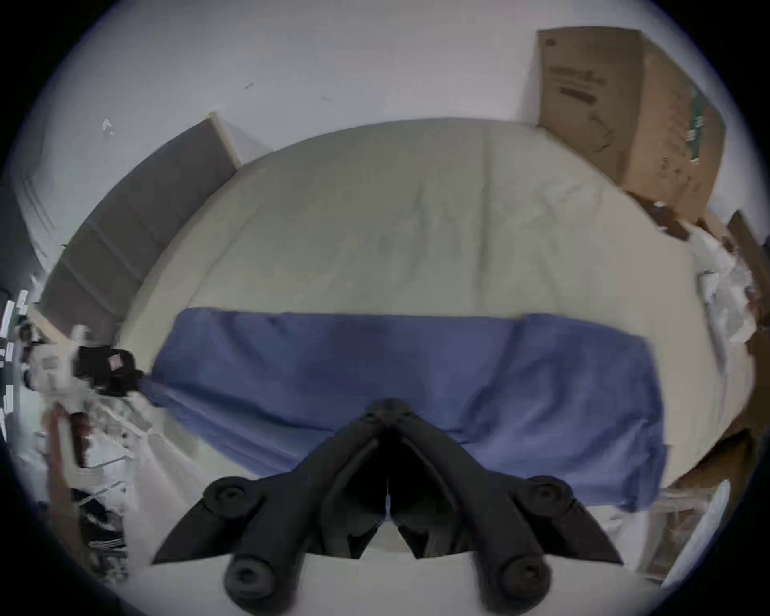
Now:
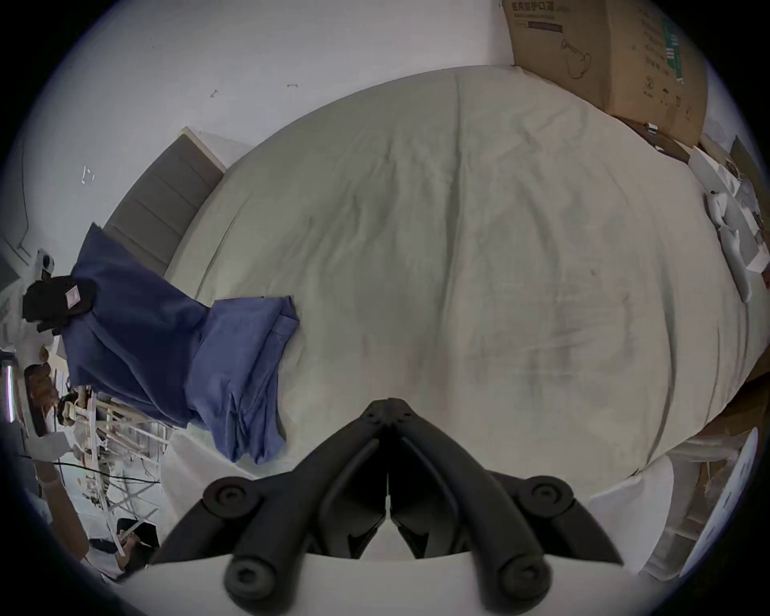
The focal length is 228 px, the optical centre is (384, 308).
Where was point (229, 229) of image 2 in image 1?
[238, 233]
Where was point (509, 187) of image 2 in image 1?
[530, 257]
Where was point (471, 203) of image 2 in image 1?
[495, 267]
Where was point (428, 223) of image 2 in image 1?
[455, 279]
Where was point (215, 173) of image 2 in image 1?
[229, 167]
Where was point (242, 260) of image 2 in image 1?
[251, 270]
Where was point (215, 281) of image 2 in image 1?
[216, 285]
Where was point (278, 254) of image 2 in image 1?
[295, 276]
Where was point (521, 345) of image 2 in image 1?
[527, 404]
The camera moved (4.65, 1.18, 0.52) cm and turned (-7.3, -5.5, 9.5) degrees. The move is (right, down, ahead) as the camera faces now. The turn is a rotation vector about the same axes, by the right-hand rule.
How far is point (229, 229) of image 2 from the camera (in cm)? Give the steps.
Match in image 1: (238, 233)
Lens distortion: too large to triangulate
Depth by eye ≈ 41.7 cm
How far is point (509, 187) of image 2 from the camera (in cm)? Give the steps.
Match in image 1: (530, 257)
Lens distortion: too large to triangulate
Depth by eye ≈ 20.5 cm
